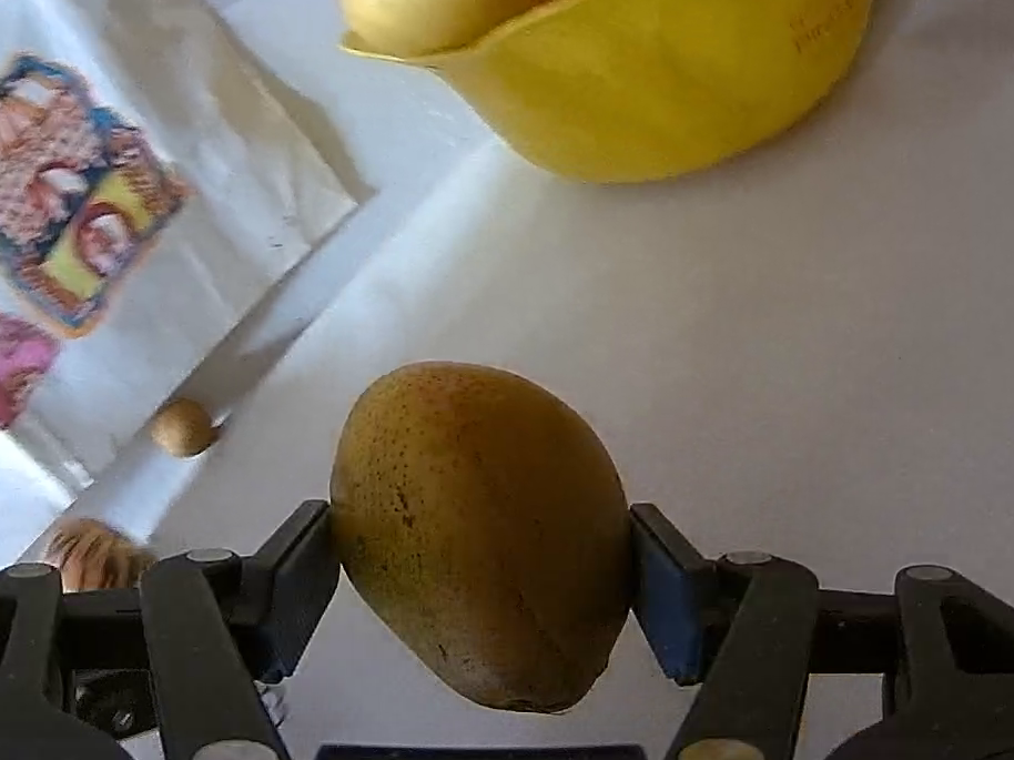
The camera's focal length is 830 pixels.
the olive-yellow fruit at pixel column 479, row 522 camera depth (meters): 0.112
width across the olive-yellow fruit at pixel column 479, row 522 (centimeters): 4.5
